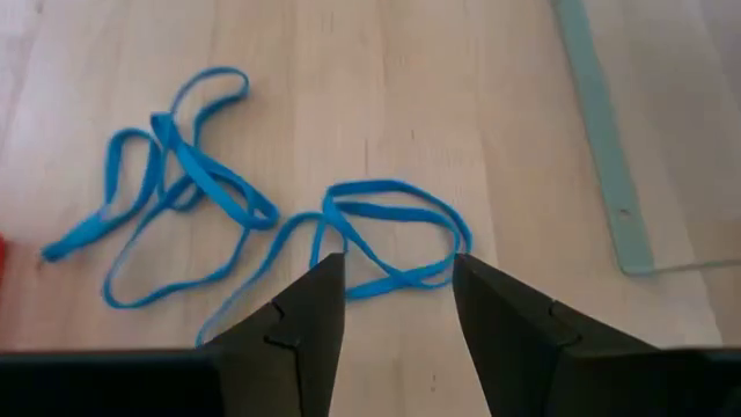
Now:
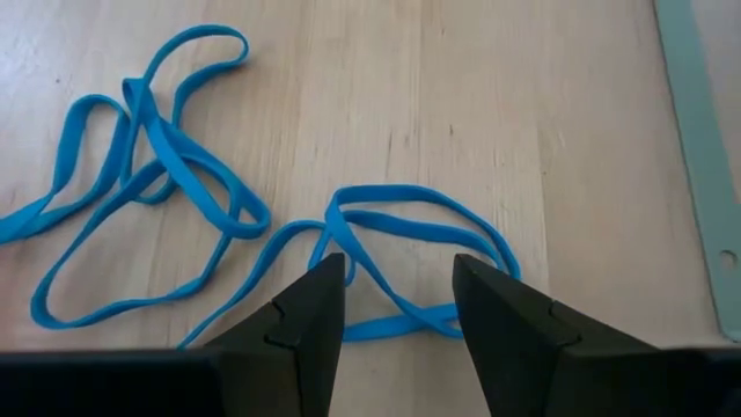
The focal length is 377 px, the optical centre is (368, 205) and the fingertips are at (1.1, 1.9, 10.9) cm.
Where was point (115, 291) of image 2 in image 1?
[162, 277]
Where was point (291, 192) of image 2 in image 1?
[292, 191]
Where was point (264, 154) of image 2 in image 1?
[268, 164]
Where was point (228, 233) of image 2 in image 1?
[247, 226]
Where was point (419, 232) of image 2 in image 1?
[397, 214]
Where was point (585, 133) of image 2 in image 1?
[514, 130]
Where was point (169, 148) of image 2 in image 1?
[196, 166]
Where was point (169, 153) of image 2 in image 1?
[197, 169]
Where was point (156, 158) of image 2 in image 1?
[186, 174]
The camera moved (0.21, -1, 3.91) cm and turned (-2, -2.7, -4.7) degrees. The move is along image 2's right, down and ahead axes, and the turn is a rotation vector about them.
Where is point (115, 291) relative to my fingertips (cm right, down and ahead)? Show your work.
In image 1: (162, 277)
Lens distortion: small
With the camera's turn undone = (162, 277) rotated by (2, 2.7, 4.7) degrees = (181, 246)
Shift in x = 181 - 115 = 66 px
Pixels from centre = 181 - 368 = -187 px
Depth = (focal length · move right - pixels from centre · move ahead) / shift = (377 · 0.21 - (-187) · 3.91) / 66 = (79.17 - (-731.17)) / 66 = 810.34 / 66 = 12.3 cm
Right of the camera = (x - centre x) · depth / focal length = (115 - 368) · 12.3 / 377 = -8.3 cm
Down from the camera = (y - centre y) · depth / focal length = (291 - 205) · 12.3 / 377 = 2.8 cm
From the fingertips = (right, down, depth) - fingertips = (-8.3, 2.8, 12.3) - (1.1, 1.9, 10.9) = (-9.4, 0.9, 1.4) cm
Between the fingers? no
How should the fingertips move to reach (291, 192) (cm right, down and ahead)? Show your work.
In image 1: (292, 191)
Lens distortion: small
With the camera's turn undone = (292, 191) rotated by (2, 2.7, 4.7) degrees = (312, 173)
Shift in x = 312 - 291 = 21 px
Pixels from centre = 312 - 368 = -56 px
Depth = (focal length · move right - pixels from centre · move ahead) / shift = (377 · 0.21 - (-56) · 3.91) / 21 = (79.17 - (-218.96)) / 21 = 298.13 / 21 = 14.2 cm
Right of the camera = (x - centre x) · depth / focal length = (291 - 368) · 14.2 / 377 = -2.9 cm
Down from the camera = (y - centre y) · depth / focal length = (192 - 205) · 14.2 / 377 = -0.5 cm
From the fingertips = (right, down, depth) - fingertips = (-2.9, -0.5, 14.2) - (1.1, 1.9, 10.9) = (-4.0, -2.4, 3.3) cm
Between the fingers? no
